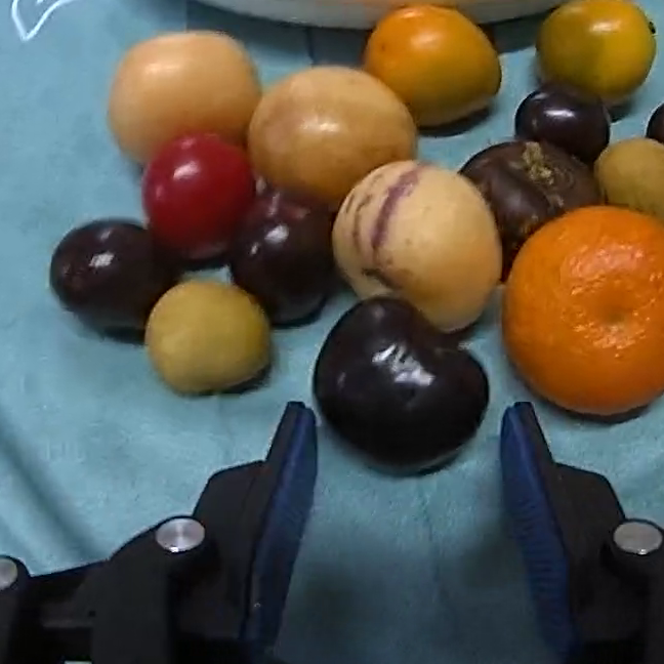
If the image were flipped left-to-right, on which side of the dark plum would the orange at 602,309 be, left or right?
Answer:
left
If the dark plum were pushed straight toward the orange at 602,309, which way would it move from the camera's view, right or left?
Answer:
right
